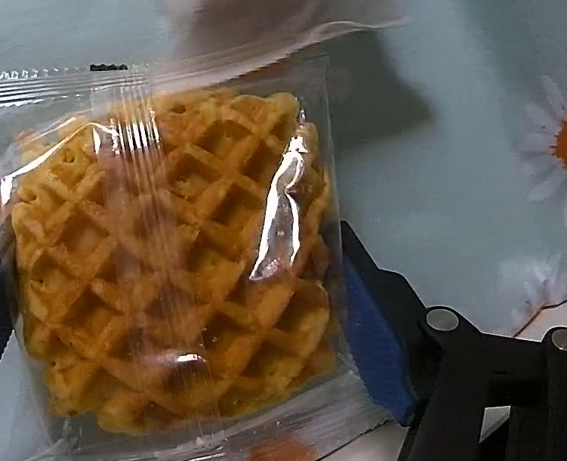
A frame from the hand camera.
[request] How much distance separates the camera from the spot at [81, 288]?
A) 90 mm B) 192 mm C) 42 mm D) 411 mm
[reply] A
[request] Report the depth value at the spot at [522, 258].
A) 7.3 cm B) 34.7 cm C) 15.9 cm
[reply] C
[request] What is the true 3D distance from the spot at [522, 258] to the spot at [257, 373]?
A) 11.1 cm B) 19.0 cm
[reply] A
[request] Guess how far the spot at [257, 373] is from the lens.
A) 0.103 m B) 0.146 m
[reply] A
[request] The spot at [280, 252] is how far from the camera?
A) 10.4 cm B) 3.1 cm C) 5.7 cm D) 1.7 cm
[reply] A
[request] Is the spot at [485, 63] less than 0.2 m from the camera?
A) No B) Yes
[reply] B
